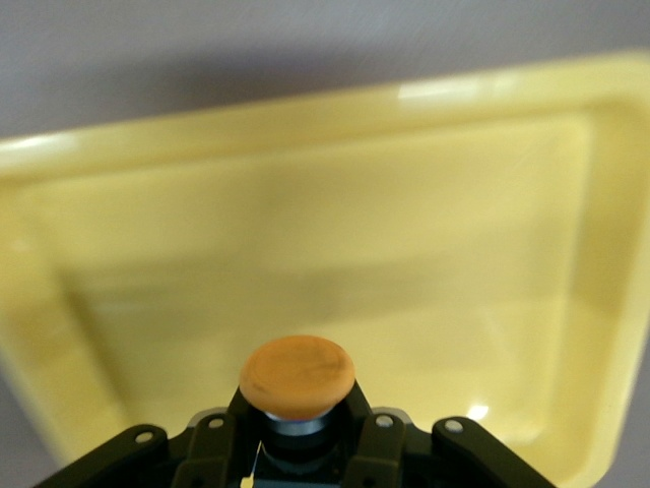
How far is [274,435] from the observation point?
130 millimetres

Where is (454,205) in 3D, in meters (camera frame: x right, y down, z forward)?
(0.063, -0.020, 0.195)

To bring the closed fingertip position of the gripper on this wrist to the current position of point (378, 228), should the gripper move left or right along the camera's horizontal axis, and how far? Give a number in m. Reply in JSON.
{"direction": "right", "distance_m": 0.037}

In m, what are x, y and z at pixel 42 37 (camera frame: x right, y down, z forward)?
(-0.121, -0.088, 0.165)

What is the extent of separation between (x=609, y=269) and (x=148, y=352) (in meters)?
0.259

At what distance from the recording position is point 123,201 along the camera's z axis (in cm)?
19.7

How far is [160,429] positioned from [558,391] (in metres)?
0.238

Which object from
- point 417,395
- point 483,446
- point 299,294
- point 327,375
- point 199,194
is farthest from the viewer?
point 417,395

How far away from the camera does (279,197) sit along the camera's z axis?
0.639 ft

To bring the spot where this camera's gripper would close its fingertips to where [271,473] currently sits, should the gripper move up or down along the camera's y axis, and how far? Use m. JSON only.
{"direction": "down", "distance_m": 0.018}

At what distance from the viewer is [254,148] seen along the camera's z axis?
0.597 ft

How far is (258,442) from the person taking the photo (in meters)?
0.136

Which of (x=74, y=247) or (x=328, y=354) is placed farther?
(x=74, y=247)

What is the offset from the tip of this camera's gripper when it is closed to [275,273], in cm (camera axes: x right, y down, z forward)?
(-1.7, -4.4, 4.9)

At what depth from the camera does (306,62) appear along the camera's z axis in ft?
0.550

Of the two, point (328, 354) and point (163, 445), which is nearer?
point (163, 445)

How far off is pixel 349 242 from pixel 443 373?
0.353 ft

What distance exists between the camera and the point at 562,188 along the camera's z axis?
0.191m

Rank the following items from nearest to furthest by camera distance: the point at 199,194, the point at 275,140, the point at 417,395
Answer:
the point at 275,140 → the point at 199,194 → the point at 417,395

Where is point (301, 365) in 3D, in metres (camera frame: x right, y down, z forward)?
(-0.009, 0.040, 0.133)

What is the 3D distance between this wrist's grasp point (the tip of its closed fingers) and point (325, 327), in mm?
66

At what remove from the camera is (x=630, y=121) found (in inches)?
6.33

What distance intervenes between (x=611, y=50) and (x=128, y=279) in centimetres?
25.6

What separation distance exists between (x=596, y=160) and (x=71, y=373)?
303 millimetres

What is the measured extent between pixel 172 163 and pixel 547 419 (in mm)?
278

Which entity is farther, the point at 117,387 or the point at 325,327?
the point at 117,387

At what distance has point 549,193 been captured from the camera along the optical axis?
192mm
